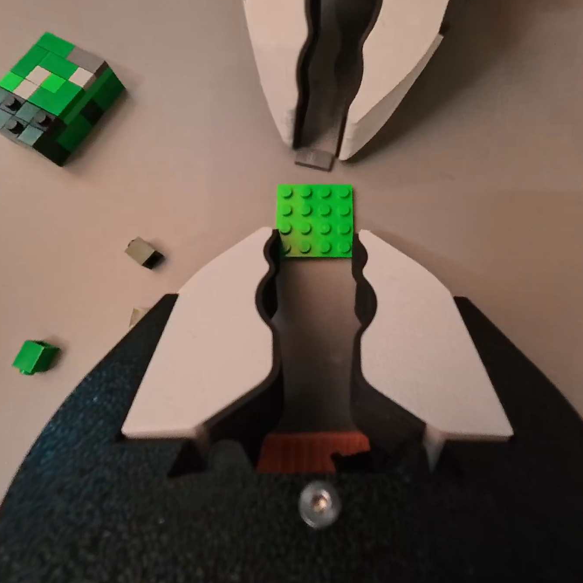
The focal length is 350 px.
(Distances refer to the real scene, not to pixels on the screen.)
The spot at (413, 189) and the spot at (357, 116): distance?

1.6 in

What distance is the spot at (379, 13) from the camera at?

4.2 in

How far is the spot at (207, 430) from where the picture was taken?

2.6 in

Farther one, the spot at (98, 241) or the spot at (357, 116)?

The spot at (98, 241)

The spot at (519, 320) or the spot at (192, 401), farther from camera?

The spot at (519, 320)

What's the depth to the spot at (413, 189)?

5.8 in

